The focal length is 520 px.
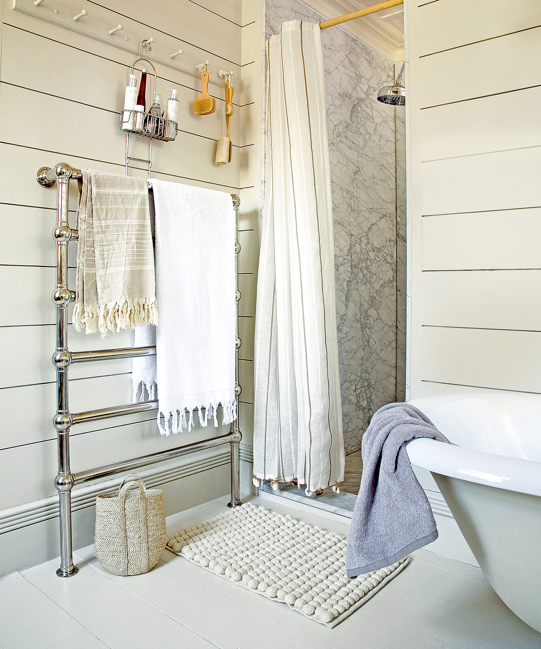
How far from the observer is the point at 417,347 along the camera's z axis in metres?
1.84

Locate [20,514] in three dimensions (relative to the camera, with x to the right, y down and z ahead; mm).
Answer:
(-772, 587, 1592)

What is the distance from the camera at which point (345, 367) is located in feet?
9.25

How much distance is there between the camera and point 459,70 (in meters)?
1.73

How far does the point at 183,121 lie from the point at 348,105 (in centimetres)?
123

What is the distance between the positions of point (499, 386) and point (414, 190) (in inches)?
28.9

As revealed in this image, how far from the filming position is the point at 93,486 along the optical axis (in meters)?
1.79

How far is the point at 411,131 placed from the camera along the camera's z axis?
1.84 metres

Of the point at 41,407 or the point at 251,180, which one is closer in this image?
the point at 41,407

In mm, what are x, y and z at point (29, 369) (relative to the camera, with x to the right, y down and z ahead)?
(-755, 141, 1613)

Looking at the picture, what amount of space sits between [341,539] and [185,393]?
753 millimetres

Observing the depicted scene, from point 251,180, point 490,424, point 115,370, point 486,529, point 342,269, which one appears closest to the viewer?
point 486,529

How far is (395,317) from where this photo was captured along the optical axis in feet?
10.9

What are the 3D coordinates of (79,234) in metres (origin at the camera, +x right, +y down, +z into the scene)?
(-0.58, -0.27, 1.57)

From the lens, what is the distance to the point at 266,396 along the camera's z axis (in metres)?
2.11

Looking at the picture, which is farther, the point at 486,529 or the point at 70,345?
the point at 70,345

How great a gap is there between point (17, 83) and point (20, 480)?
122 cm

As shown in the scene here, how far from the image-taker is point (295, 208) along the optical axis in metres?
2.05

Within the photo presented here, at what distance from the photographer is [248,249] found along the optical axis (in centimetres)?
230

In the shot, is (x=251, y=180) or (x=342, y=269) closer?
(x=251, y=180)

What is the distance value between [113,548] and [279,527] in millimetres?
626

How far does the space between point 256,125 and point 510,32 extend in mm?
1038

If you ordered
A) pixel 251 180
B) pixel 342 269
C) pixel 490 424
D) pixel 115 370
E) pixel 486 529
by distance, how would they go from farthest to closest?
1. pixel 342 269
2. pixel 251 180
3. pixel 115 370
4. pixel 490 424
5. pixel 486 529
